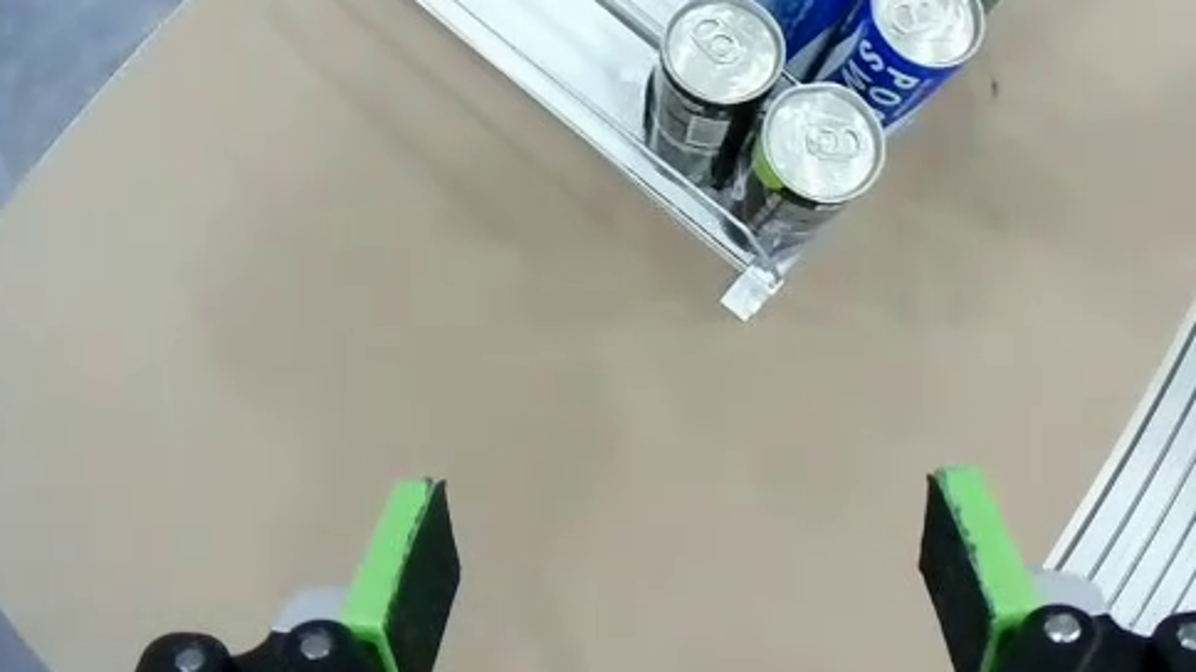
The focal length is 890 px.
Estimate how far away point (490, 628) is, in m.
0.408
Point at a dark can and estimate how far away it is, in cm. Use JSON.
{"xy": [722, 48], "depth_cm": 36.7}
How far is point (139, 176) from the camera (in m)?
0.440
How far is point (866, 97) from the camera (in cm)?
40.1
